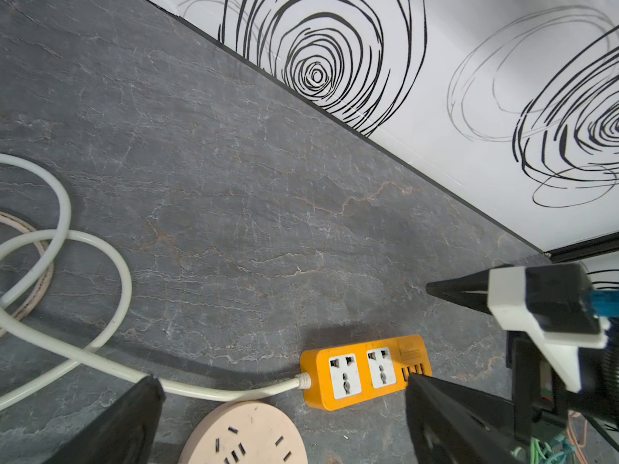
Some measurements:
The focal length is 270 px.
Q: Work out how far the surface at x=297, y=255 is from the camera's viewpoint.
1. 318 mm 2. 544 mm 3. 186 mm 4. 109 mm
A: 1
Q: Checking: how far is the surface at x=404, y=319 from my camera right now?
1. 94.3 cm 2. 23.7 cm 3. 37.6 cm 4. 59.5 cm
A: 3
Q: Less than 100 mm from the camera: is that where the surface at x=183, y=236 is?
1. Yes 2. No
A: 2
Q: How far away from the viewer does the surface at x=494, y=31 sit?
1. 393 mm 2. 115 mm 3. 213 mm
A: 1
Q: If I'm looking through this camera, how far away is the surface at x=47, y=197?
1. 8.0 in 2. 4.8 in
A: 1
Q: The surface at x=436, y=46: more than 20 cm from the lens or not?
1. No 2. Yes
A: 2
